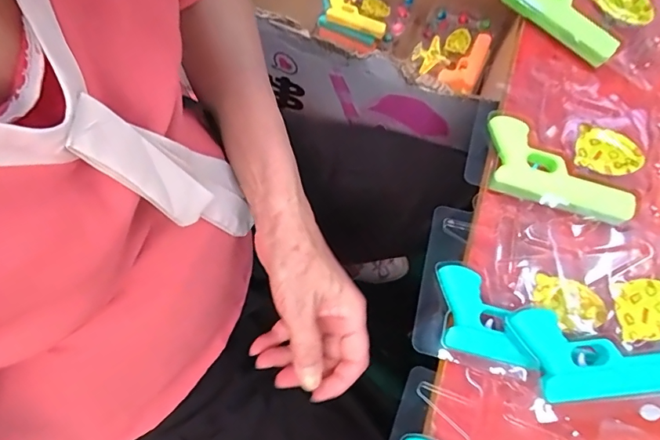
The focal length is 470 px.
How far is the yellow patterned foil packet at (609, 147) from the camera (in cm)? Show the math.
Edges: (575, 141), (644, 164)
True size: about 5.7 cm
Size in pixels = sqrt((644 - 575)^2 + (164 - 141)^2) = 73 px
Depth = focal length * true size / size in pixels = 470 * 5.7 / 73 = 36.7 cm
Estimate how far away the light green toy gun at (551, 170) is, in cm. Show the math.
Edges: (496, 154), (633, 195)
True size: about 11.2 cm
Size in pixels = sqrt((633 - 496)^2 + (195 - 154)^2) = 143 px
Depth = focal length * true size / size in pixels = 470 * 11.2 / 143 = 36.8 cm
